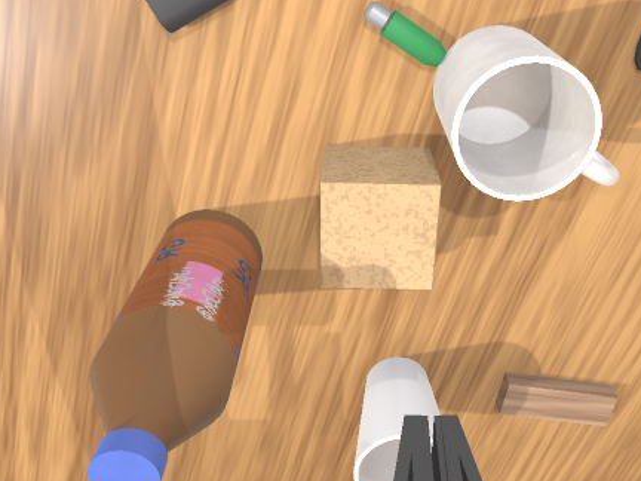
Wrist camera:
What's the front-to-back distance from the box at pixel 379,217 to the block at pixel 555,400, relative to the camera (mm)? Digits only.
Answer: 115
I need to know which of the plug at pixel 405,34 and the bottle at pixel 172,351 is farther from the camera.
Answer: plug
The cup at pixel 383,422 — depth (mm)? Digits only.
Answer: 423
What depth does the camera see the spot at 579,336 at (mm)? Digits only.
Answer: 476
